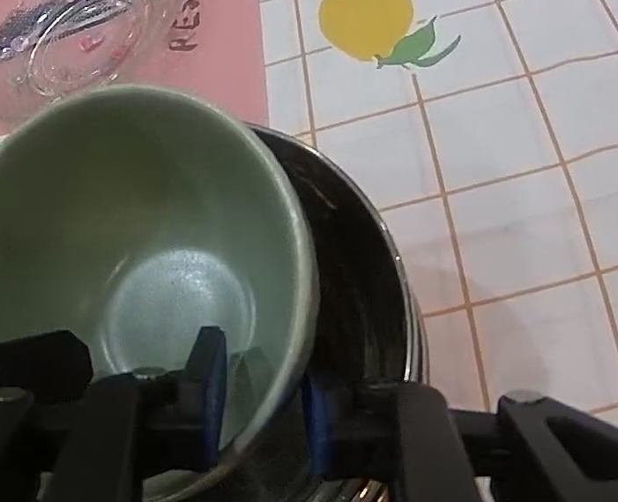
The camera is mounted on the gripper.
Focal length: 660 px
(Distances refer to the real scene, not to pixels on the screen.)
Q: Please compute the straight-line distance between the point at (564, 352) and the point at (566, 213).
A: 0.05 metres
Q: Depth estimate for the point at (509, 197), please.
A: 0.25 metres
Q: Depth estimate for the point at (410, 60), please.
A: 0.29 metres
